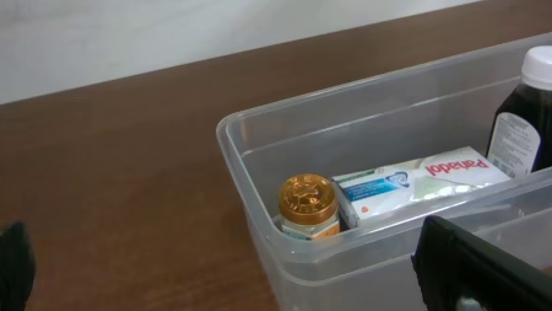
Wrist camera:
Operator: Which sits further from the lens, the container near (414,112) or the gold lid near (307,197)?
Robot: The container.
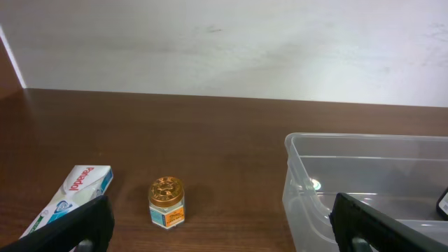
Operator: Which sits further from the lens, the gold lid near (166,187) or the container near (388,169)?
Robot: The container.
